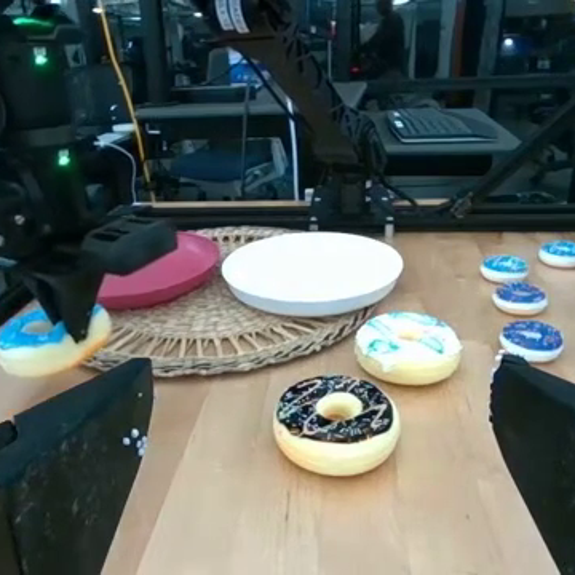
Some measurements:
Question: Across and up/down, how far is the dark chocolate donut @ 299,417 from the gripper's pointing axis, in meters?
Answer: Go 0.003 meters right and 0.132 meters down.

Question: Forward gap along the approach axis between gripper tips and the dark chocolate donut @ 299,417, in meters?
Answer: Looks like 0.186 meters.

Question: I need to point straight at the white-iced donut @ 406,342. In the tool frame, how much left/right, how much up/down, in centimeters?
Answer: Move 9.1 centimeters right and 12.1 centimeters down.

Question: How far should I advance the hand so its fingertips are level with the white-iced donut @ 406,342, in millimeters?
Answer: Looks like 275 millimeters.

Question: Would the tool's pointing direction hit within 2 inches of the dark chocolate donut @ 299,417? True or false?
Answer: False

